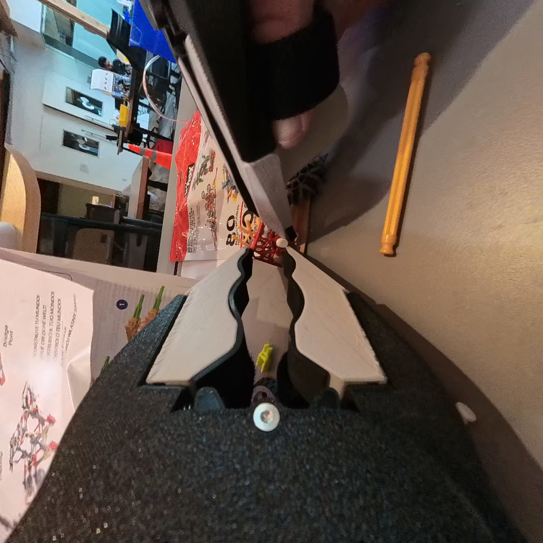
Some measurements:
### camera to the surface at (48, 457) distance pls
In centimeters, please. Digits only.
9.3

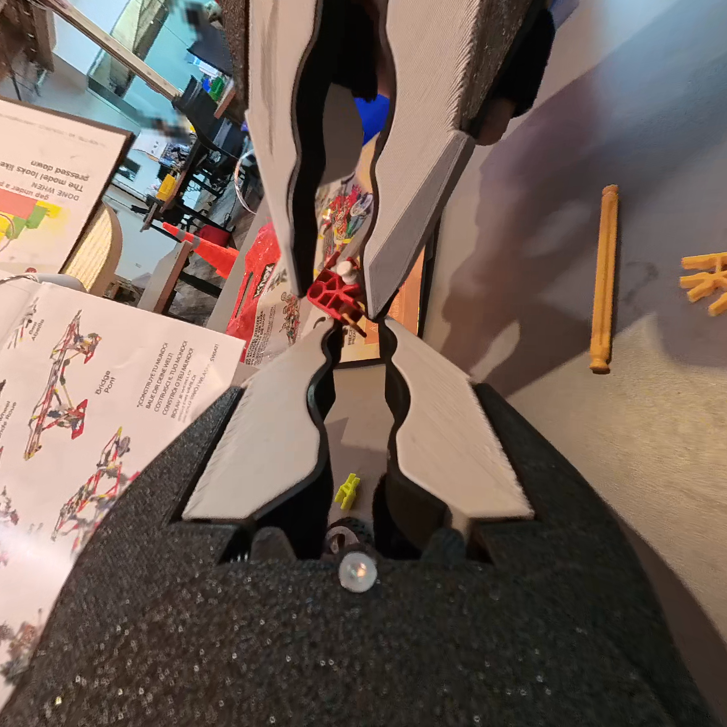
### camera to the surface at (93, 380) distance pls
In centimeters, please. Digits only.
13.4

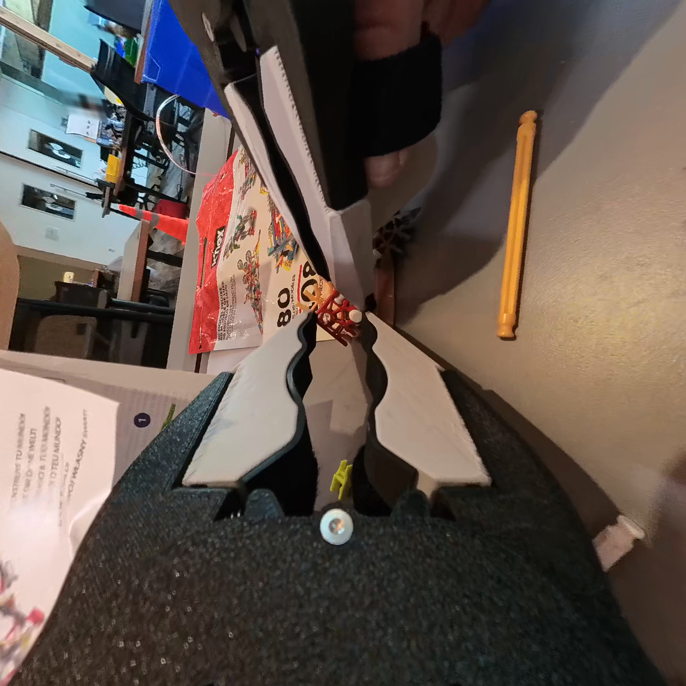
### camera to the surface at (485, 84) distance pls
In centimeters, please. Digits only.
13.0

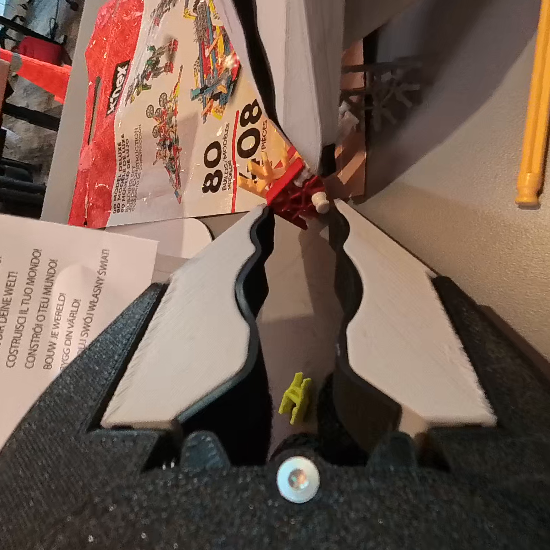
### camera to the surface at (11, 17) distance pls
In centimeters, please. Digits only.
436.6

